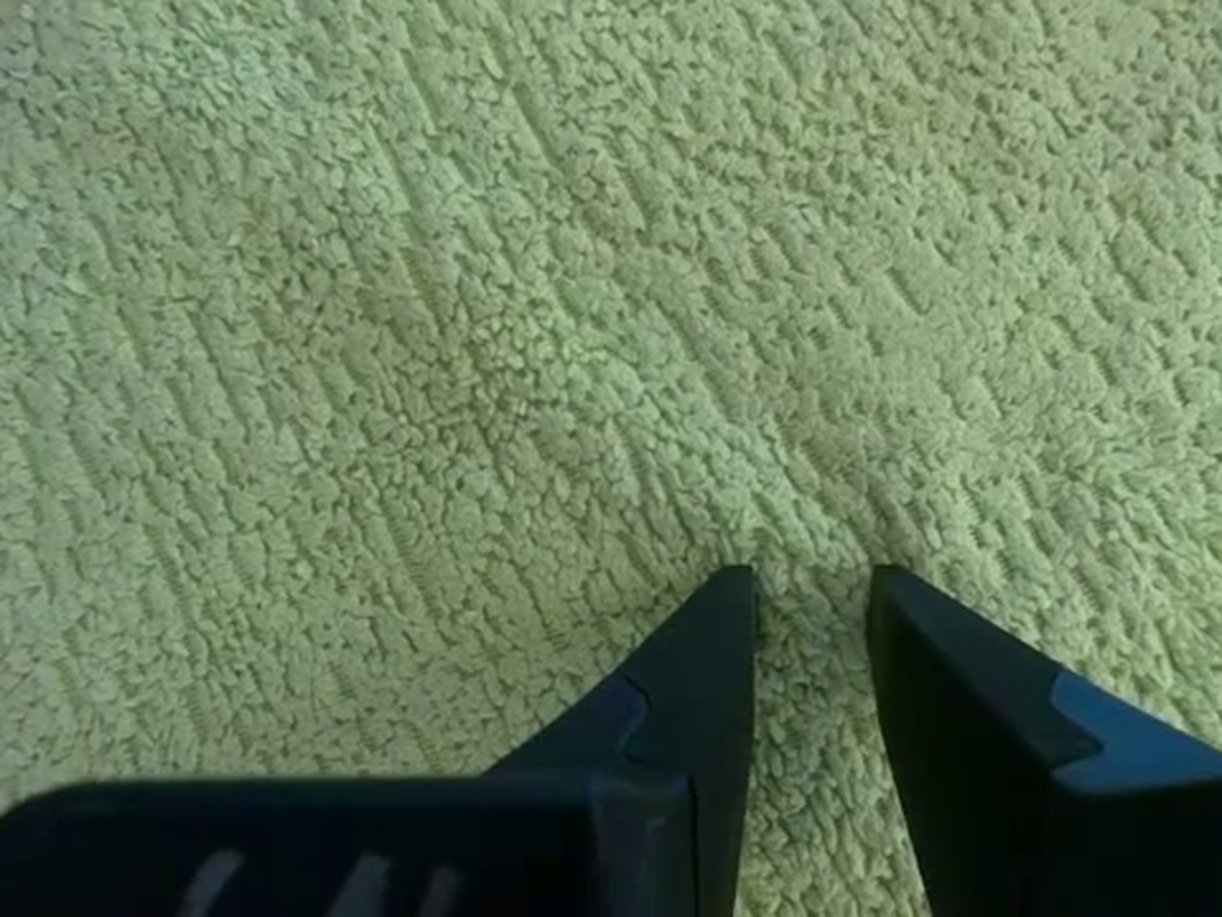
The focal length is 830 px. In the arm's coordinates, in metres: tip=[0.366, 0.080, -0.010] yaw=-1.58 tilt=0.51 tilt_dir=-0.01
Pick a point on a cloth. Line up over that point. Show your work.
Cloth: at (808, 592)
Where the gripper would land: (812, 601)
Error right in the picture ~ -0.001 m
Error up in the picture ~ 0.002 m
Picture right, in the arm's axes = (cos(yaw), sin(yaw)) = (cos(-1.58), sin(-1.58)) = (-0.009, -1.000)
Picture up, in the arm's axes = (-sin(yaw), cos(yaw)) = (1.000, -0.009)
Move = error right * picture right + error up * picture up = -0.001 * (-0.009, -1.000) + 0.002 * (1.000, -0.009) = (0.002, 0.001) m
Target = tip + move = (0.366, 0.080) + (0.002, 0.001) = (0.368, 0.081) m
Length of the move = sqrt(0.002**2 + 0.001**2) = 0.002 m
Lined up before moving (within 0.02 m)? 0.002 < 0.02, so yes
